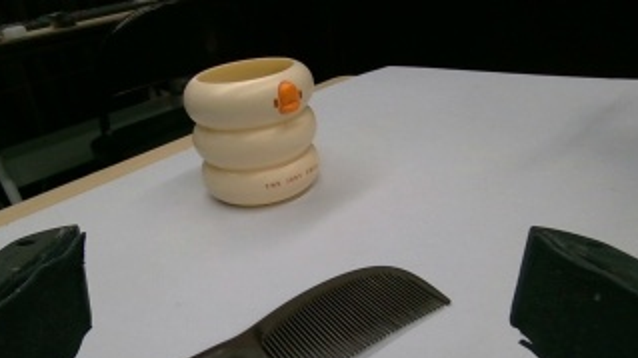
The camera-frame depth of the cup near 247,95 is 30 cm.
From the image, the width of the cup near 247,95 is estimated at 10 cm.
